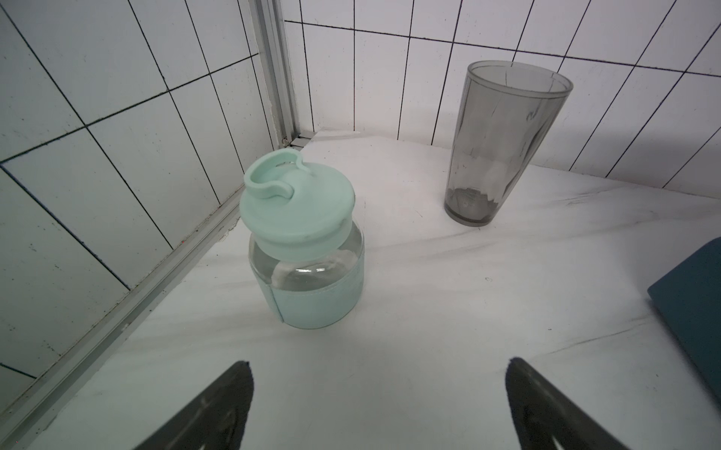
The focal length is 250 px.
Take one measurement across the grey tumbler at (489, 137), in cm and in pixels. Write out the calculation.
Physical span ≈ 7.1 cm
Endpoints: (457, 118), (529, 160)
Apparent span = √((529 − 457)² + (160 − 118)²) = 83 px
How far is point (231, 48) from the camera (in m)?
0.33
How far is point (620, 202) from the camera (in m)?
0.32
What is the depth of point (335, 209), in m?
0.14
